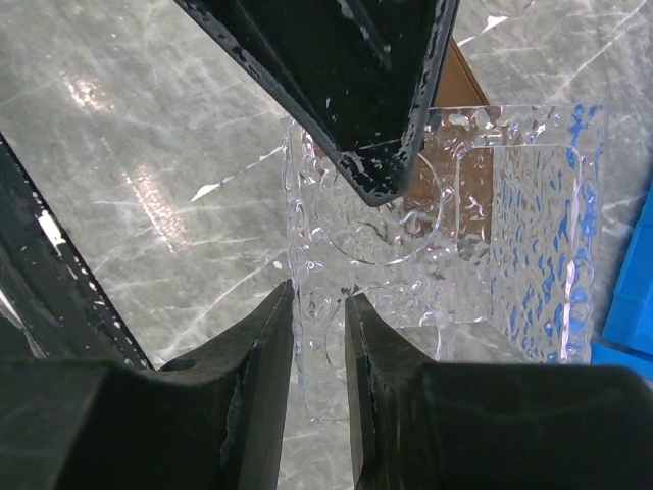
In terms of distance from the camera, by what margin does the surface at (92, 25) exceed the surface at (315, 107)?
9.2 inches
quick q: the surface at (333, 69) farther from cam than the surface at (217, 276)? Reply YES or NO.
NO
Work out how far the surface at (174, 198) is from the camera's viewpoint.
13.3 inches
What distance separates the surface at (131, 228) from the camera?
13.1 inches
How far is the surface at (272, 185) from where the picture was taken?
13.6 inches
